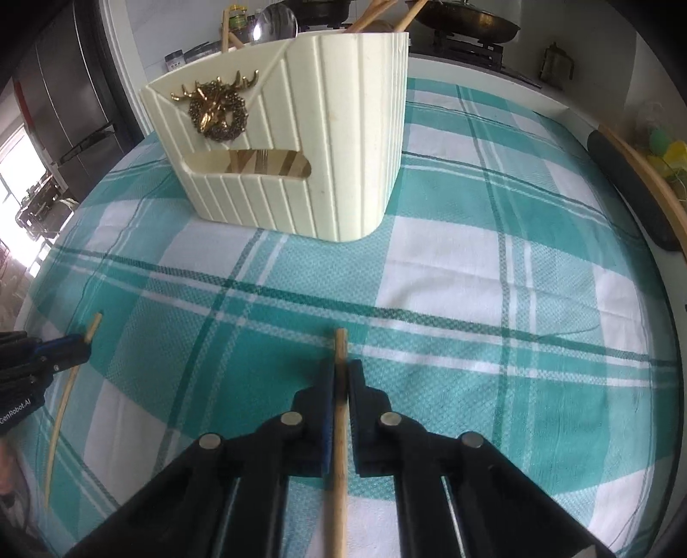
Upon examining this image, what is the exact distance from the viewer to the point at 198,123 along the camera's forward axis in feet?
0.337

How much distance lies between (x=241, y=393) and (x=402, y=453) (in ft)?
0.303

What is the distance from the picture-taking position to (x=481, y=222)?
17.2 cm

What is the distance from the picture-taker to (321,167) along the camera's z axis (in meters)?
0.119

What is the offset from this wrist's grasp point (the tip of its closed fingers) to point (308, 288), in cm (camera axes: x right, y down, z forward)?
(-1.9, -4.1, 2.4)

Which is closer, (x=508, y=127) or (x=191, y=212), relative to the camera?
(x=191, y=212)

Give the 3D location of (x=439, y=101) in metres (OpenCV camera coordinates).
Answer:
(0.157, -0.307, 0.308)

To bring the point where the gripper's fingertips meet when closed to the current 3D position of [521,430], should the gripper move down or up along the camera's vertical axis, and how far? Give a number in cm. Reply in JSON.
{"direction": "down", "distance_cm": 3.4}

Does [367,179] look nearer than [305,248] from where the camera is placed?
Yes

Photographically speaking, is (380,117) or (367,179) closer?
(380,117)

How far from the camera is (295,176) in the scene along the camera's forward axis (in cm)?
13.2

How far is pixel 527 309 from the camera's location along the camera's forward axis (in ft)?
0.444

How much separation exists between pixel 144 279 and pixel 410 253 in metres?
0.200

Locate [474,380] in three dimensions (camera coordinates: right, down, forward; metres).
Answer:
(0.070, 0.043, 0.120)

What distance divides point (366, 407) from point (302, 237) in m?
0.123

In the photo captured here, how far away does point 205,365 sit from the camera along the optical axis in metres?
0.133

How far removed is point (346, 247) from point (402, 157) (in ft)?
0.411

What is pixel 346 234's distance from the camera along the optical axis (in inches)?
6.36

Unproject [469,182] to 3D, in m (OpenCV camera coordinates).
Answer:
(0.115, -0.102, 0.197)

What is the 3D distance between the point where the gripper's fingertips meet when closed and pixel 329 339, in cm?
1.7

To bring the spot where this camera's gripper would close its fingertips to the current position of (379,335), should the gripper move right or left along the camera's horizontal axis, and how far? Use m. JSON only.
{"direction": "right", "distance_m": 0.020}

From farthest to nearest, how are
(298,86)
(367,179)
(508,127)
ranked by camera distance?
(508,127)
(367,179)
(298,86)

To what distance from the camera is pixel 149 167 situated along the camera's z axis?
0.274 meters

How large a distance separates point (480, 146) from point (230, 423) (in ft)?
1.117

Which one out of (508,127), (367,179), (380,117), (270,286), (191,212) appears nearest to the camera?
(380,117)

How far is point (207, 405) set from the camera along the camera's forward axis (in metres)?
0.121

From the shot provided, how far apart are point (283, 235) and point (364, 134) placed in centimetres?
9.2
